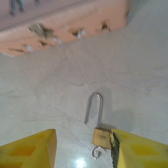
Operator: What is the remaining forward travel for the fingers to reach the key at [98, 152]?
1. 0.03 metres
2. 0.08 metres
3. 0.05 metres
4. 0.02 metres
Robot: 2. 0.08 metres
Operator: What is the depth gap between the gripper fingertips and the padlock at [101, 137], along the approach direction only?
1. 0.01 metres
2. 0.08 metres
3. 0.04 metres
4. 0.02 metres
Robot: 2. 0.08 metres
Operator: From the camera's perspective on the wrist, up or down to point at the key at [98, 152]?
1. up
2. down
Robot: 2. down
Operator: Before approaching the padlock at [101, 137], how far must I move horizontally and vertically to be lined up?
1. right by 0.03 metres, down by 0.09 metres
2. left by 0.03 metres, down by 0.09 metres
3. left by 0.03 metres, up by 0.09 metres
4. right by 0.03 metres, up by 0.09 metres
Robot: 1. right by 0.03 metres, down by 0.09 metres
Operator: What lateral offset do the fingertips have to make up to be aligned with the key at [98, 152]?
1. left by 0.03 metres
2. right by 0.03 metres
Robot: 2. right by 0.03 metres
